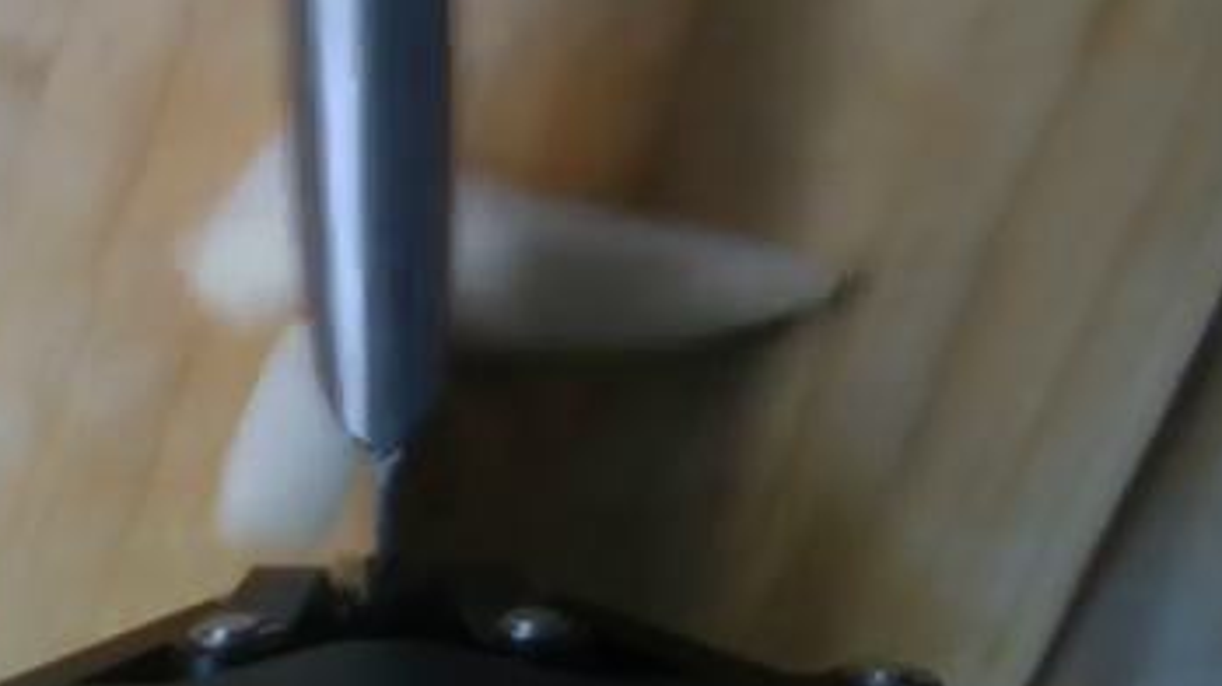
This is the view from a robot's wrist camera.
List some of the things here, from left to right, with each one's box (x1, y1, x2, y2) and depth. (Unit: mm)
white vegetable piece: [182, 136, 840, 350]; 259 mm
white vegetable piece: [217, 326, 364, 553]; 273 mm

